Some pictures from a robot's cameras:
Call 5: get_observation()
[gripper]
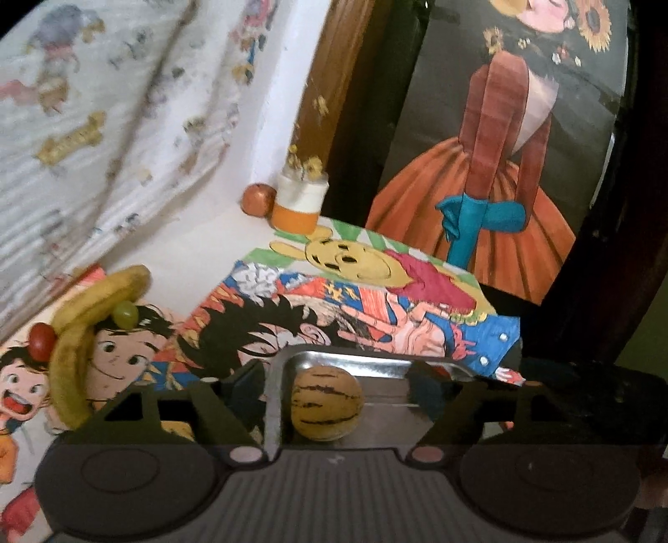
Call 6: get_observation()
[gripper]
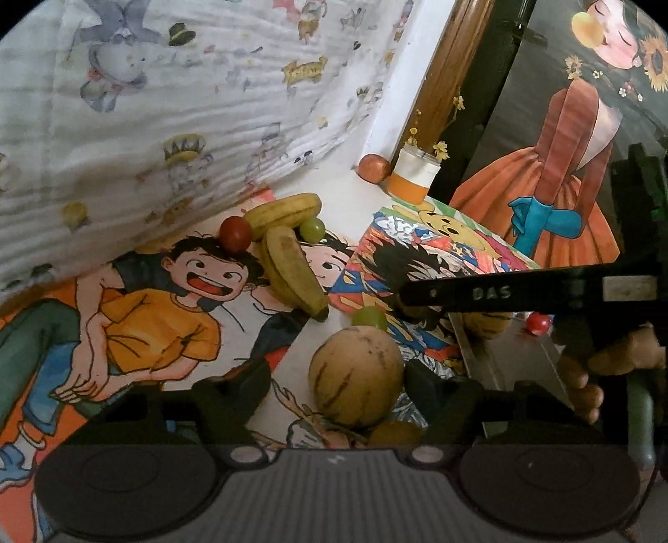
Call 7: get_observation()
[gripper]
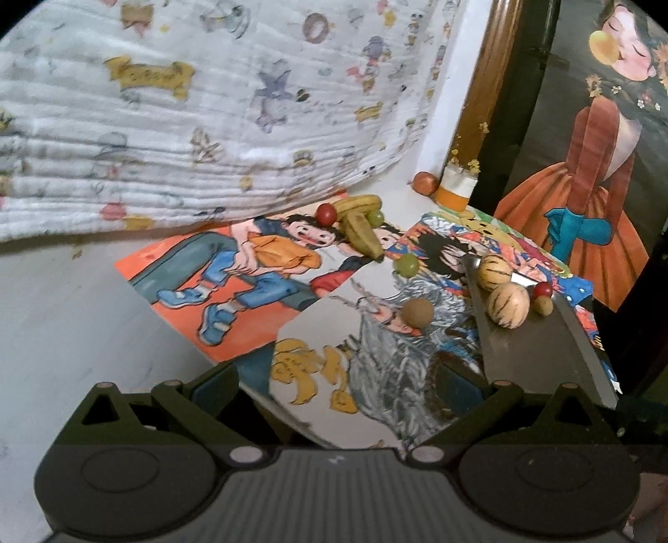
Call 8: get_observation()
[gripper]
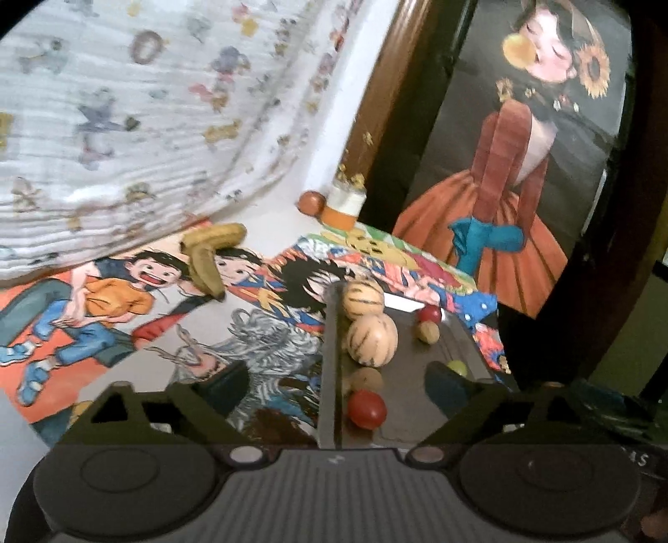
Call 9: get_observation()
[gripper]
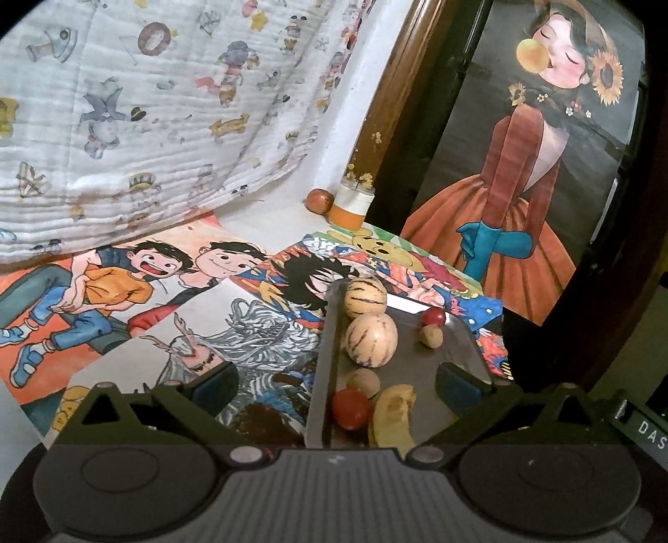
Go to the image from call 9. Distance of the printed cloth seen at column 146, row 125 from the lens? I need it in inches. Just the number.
9.1
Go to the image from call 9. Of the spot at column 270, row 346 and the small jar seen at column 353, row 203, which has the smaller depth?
spot at column 270, row 346
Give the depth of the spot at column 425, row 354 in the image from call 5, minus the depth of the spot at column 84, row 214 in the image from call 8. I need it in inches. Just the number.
4.3
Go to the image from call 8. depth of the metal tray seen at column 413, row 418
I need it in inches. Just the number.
10.0
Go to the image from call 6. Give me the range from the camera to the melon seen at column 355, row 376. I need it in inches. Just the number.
5.4
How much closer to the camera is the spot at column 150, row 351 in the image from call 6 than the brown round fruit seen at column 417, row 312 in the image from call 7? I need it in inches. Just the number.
4.6
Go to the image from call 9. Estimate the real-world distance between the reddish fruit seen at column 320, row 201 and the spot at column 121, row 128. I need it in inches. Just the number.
20.7
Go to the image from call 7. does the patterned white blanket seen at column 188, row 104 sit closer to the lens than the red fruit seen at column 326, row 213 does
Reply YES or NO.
YES.
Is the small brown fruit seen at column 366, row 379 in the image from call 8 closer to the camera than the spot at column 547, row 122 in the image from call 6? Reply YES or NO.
YES.
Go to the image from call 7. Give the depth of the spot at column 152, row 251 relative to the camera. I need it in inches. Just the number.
9.5
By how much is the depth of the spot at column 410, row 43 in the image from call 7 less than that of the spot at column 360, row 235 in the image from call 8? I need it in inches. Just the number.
13.9
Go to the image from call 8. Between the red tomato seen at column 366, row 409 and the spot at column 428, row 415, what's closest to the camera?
red tomato seen at column 366, row 409
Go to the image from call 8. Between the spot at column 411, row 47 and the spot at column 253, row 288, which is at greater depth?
spot at column 411, row 47
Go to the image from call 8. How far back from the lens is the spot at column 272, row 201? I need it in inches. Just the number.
25.2
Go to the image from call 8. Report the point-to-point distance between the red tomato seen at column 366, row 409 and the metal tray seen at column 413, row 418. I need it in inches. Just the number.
2.5
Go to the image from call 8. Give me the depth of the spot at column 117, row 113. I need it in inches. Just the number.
7.5
